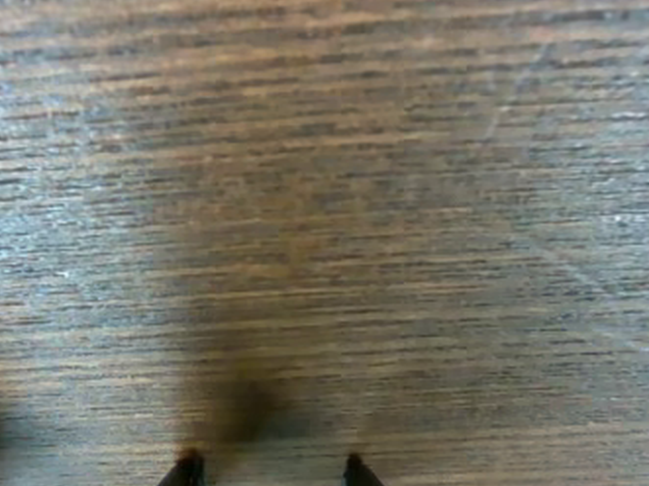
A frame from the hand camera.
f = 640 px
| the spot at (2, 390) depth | 76 mm |
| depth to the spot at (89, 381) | 75 mm |
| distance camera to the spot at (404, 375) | 78 mm |
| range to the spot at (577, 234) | 64 mm |
